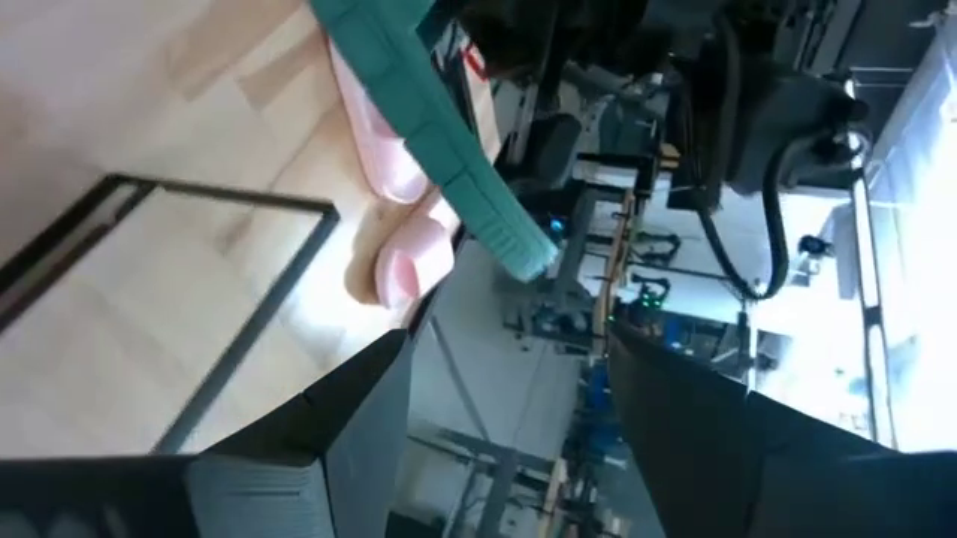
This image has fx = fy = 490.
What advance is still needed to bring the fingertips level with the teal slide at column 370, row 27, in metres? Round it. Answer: 0.09
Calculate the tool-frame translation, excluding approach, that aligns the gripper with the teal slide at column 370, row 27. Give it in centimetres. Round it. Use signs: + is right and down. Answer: [-5, -7]
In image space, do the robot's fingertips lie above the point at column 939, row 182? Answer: no
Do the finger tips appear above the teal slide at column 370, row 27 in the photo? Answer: no
